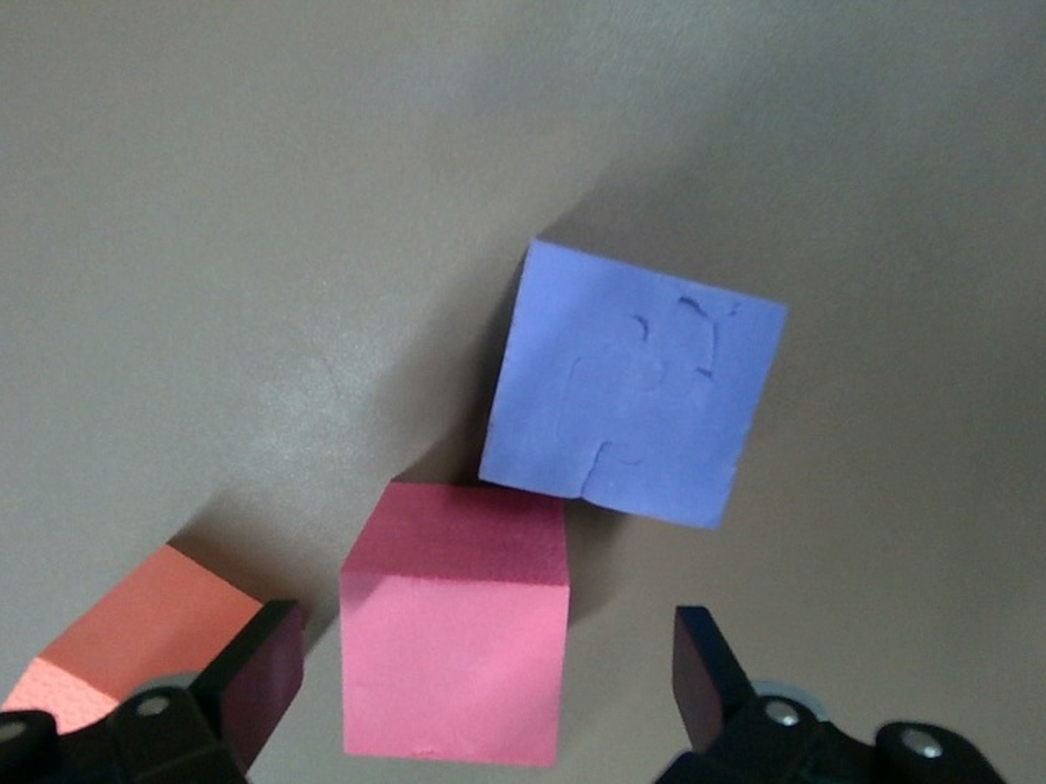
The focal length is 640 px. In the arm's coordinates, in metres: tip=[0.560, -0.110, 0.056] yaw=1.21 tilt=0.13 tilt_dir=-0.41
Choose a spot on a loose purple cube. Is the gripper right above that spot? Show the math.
Loose purple cube: pixel (634, 386)
Spot straight below the gripper: (488, 636)
Gap right in the picture ≈ 0.037 m
Gap up in the picture ≈ 0.066 m
Picture right, in the arm's axes = (cos(yaw), sin(yaw)) = (cos(1.21), sin(1.21)) = (0.353, 0.936)
Picture up, in the arm's axes = (-sin(yaw), cos(yaw)) = (-0.936, 0.353)
Move = gap right × picture right + gap up × picture up = 0.037 × (0.353, 0.936) + 0.066 × (-0.936, 0.353) = (-0.049, 0.058) m
Target = tip + move = (0.560, -0.110) + (-0.049, 0.058) = (0.511, -0.052) m
Distance to move = √((-0.049)² + 0.058²) = 0.076 m
Lined up (within 0.02 m)? 0.076 ≥ 0.02, so no
